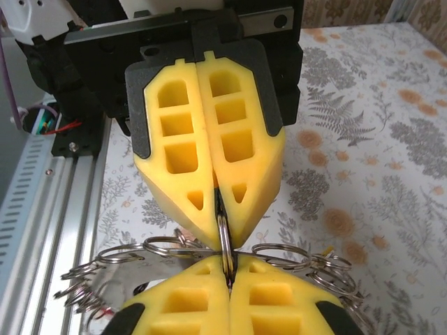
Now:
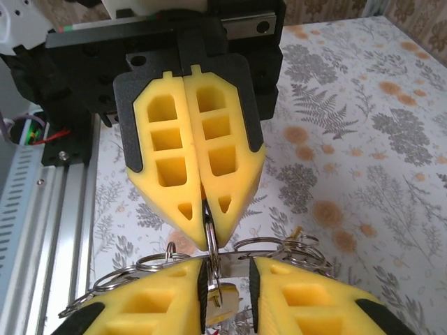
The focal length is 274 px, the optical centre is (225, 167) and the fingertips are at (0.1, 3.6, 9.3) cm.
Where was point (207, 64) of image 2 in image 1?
[220, 50]
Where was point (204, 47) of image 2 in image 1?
[218, 35]
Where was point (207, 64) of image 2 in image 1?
[221, 50]
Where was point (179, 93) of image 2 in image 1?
[192, 78]
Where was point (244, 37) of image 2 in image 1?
[261, 33]
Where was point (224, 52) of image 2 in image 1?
[239, 38]
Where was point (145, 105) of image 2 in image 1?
[156, 90]
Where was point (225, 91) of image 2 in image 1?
[240, 75]
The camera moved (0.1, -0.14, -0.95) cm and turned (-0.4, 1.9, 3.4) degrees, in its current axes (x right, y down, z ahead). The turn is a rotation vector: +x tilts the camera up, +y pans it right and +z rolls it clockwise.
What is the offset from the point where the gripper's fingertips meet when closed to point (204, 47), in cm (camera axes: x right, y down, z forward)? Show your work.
Match in image 1: (218, 35)
Lens distortion: small
With the camera's turn undone = (218, 35) rotated by (0.4, -1.9, -3.4) degrees = (201, 33)
Parallax in y = 33 − 47 = -14 px
Pixels from centre = 33 − 167 = -134 px
Depth = (focal length × move down − pixels from centre × move ahead) ÷ parallax = (274 × (-0.14) − (-134) × (-0.95)) ÷ (-14) = (-38.36 − 127.3) ÷ (-14) = -165.66 ÷ (-14) = 11.8 cm
Right of the camera = (x − centre x) × depth ÷ focal length = (204 − 225) × 11.8 ÷ 274 = -0.9 cm
Down from the camera = (y − centre y) × depth ÷ focal length = (47 − 167) × 11.8 ÷ 274 = -5.2 cm
Offset = (right, down, depth) − fingertips = (-0.9, -5.2, 11.8) − (0.1, 3.6, 9.3) = (-1.0, -8.8, 2.5) cm
Would the fingertips close on that exact spot? no
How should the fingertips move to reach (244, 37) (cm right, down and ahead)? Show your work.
Match in image 1: (261, 33)
Lens distortion: small
With the camera's turn undone = (261, 33) rotated by (0.4, -1.9, -3.4) degrees = (244, 29)
Parallax in y = 29 − 37 = -8 px, too small to triangulate
Estimated depth ≈ 13.2 cm
Right of the camera = (x − centre x) × depth ÷ focal length = (244 − 225) × 13.2 ÷ 274 = 0.9 cm
Down from the camera = (y − centre y) × depth ÷ focal length = (37 − 167) × 13.2 ÷ 274 = -6.3 cm
Offset = (right, down, depth) − fingertips = (0.9, -6.3, 13.2) − (0.1, 3.6, 9.3) = (0.8, -9.9, 3.9) cm
Would the fingertips close on that exact spot? no
